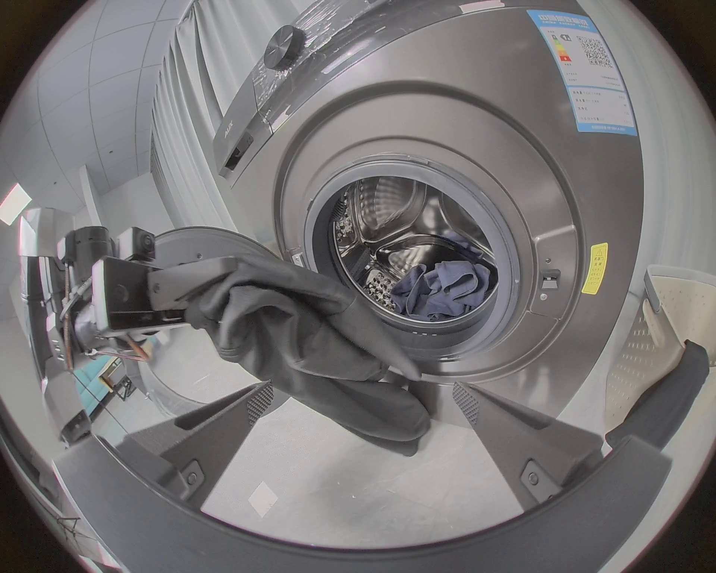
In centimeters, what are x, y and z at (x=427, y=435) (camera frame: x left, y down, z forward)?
(-18.7, 40.8, 43.0)

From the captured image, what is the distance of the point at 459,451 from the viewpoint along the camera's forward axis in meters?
0.358

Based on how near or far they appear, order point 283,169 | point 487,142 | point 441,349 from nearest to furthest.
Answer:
point 487,142 < point 283,169 < point 441,349

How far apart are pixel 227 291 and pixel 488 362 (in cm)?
33.8

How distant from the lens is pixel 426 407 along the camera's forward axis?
1.436 ft

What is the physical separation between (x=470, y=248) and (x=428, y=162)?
366 millimetres

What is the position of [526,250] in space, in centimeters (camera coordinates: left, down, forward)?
(-16.3, -3.4, 15.0)

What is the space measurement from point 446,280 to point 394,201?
256 mm

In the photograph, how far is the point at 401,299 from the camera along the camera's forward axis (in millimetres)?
468

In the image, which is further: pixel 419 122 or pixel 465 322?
pixel 465 322

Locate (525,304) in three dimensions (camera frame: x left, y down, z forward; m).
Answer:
(-0.187, 0.021, 0.176)

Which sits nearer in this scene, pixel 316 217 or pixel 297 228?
pixel 316 217

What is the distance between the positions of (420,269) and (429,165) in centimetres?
31.7

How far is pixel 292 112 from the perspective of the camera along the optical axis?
0.179 m

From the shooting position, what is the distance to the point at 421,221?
18.58 inches

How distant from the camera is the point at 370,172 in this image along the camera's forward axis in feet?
0.624

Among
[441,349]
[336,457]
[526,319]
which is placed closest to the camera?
[526,319]

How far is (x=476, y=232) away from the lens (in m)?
0.417

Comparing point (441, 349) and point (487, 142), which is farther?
point (441, 349)

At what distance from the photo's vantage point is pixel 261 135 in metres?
0.220

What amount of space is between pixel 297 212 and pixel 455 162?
23.9cm

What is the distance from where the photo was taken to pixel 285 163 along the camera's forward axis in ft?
0.787

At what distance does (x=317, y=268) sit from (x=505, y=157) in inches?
12.10
